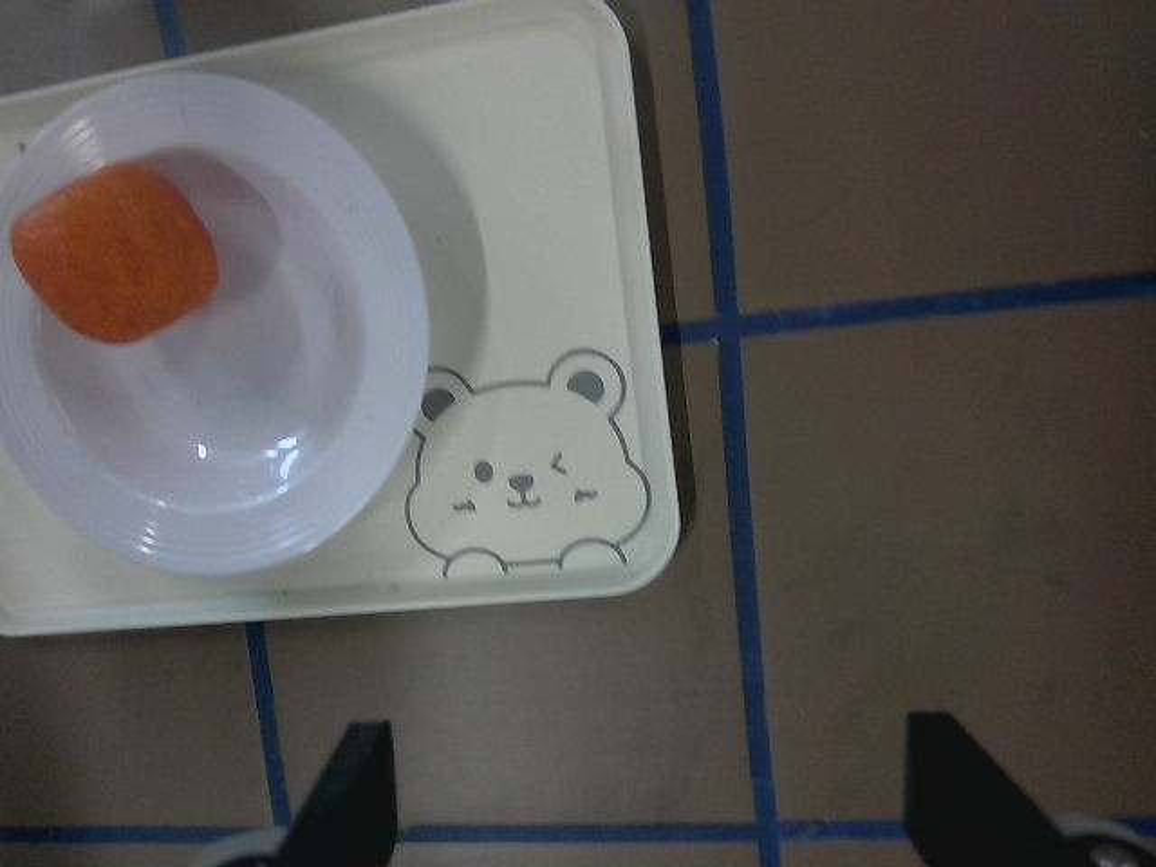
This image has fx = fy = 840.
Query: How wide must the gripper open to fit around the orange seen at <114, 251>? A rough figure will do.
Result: 7 centimetres
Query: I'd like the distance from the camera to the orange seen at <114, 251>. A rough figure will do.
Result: 33 centimetres
